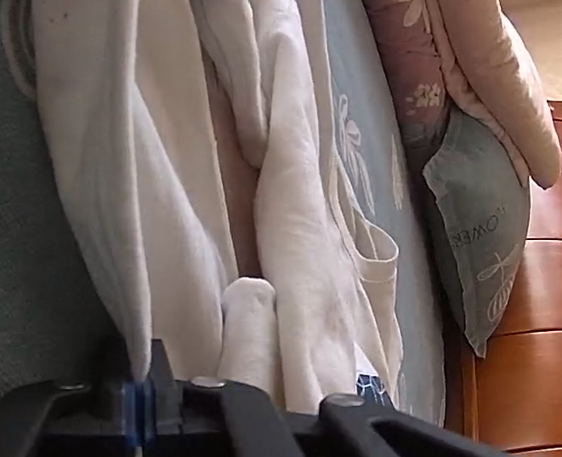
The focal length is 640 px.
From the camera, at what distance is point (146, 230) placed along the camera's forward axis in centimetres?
15.0

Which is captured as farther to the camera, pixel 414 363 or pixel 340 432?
pixel 414 363

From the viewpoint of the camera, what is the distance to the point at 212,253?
182 mm

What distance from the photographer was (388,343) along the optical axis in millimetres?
504

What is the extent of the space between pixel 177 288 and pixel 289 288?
59mm

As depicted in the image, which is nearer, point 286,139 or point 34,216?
point 34,216

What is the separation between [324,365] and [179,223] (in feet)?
0.26

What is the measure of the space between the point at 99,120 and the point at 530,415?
1.15 metres

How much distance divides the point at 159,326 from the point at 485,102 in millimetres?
1044

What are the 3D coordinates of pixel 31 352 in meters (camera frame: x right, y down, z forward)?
(-0.050, 0.026, 0.121)

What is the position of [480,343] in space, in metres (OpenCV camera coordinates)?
(0.403, 0.223, 1.201)

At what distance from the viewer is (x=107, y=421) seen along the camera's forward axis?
99 millimetres

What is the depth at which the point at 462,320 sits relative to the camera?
1.18m

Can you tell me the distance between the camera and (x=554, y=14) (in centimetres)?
243.0

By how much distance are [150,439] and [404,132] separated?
3.330ft

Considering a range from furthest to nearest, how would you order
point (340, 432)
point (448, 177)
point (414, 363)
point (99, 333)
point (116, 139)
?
1. point (448, 177)
2. point (414, 363)
3. point (99, 333)
4. point (116, 139)
5. point (340, 432)

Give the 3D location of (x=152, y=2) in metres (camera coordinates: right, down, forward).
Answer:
(-0.033, -0.061, 0.163)

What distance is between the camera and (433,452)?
8.8 cm

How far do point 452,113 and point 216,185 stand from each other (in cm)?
99.1

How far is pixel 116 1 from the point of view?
11.1 centimetres

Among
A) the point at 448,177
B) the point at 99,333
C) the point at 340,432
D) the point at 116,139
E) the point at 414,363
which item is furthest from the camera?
the point at 448,177

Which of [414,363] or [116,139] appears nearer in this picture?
[116,139]

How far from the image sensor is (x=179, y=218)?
6.21 inches
